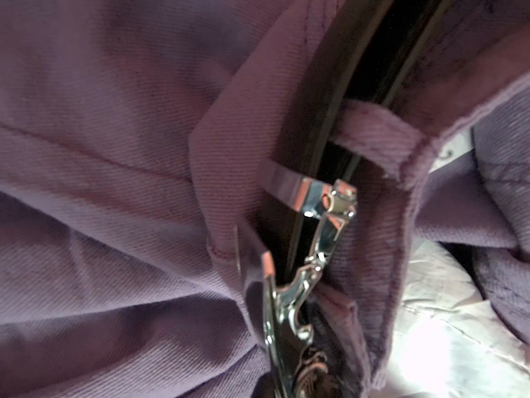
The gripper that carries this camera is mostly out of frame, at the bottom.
Operator: How much higher or lower than the tool line is the black belt, as seen by the wrist camera, in centimetres? Answer in a sentence.
Robot: To line the gripper up with the black belt in its own frame, it must move 6.7 cm up.
Operator: How much higher or lower than the tool line is the shiny silver buckle, as seen by the wrist camera, in centimetres? Answer in a sentence.
Robot: To line the gripper up with the shiny silver buckle in its own frame, it must move 5.9 cm up.
Operator: what sideways move puts the gripper in line with the shiny silver buckle, in centimetres? Answer in a sentence.
Robot: Taken left-right from the claw, the shiny silver buckle is located 0.7 cm to the right.
Operator: remaining fingertip advance to the shiny silver buckle, in centimetres? Answer in a sentence.
Robot: The shiny silver buckle lies ahead of the gripper tips, along the gripper axis, by 0.6 cm.
Operator: How far away along the pointing direction is the black belt from the gripper fingertips, in centimetres? Answer in a sentence.
Robot: The forward distance from the fingertips along the gripper's axis to the black belt is 1.0 cm.
